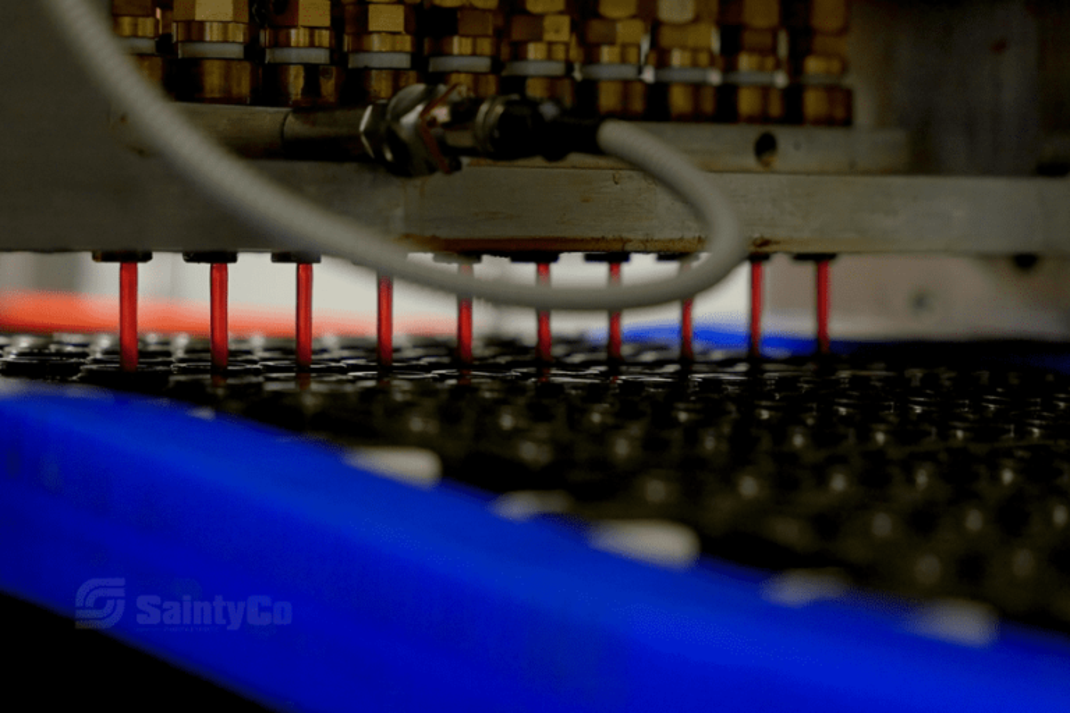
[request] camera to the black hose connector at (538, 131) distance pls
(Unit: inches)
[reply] ~27.3 in.
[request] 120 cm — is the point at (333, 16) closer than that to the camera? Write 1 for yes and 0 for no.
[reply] 1
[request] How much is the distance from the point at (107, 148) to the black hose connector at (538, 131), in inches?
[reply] ~7.1 in.
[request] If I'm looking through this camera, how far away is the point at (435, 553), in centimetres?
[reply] ~50.8 cm.
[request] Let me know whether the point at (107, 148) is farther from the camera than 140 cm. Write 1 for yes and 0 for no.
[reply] 0
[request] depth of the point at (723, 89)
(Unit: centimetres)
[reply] ~92.7 cm.
